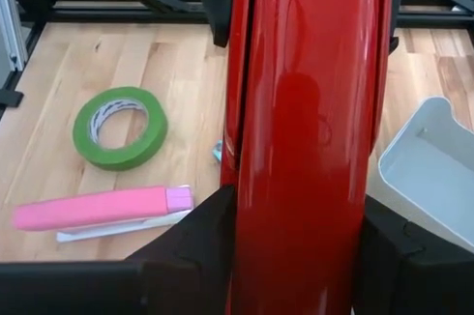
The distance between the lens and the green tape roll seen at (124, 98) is 44.3 centimeters.
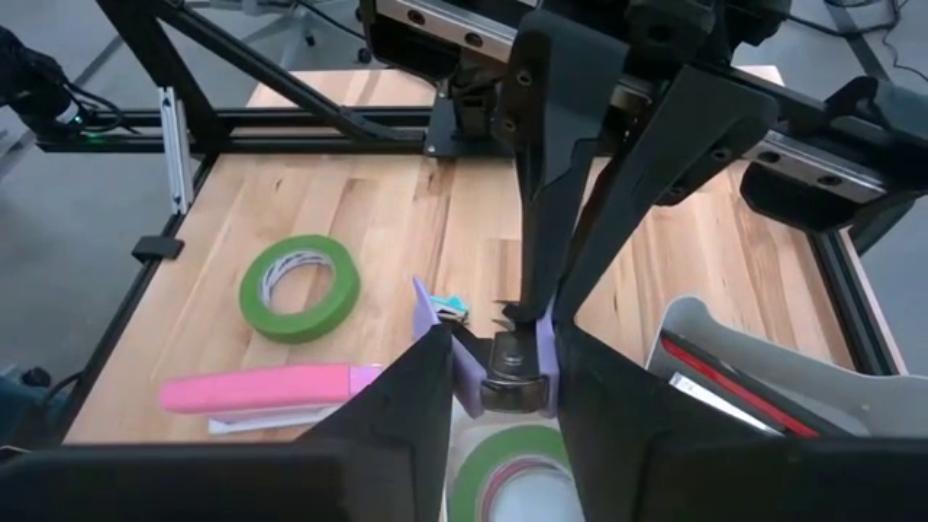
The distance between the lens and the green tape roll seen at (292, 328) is 45.8 centimeters.
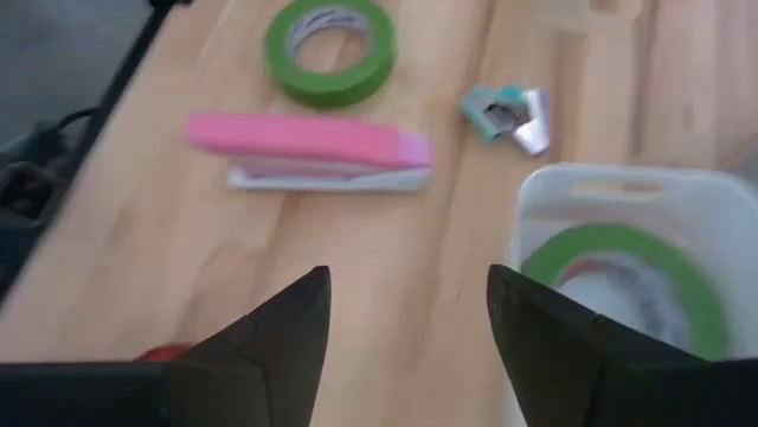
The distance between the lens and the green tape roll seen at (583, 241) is 24.6 centimeters.
